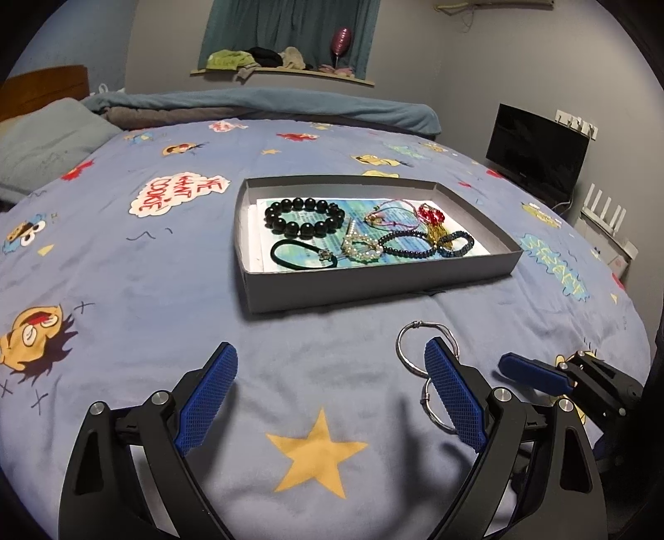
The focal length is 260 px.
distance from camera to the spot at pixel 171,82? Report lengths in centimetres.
136.4 centimetres
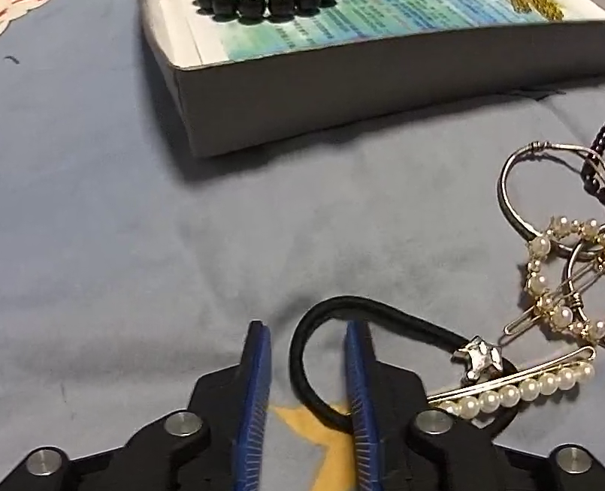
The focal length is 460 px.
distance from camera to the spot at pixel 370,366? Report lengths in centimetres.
10.0 centimetres
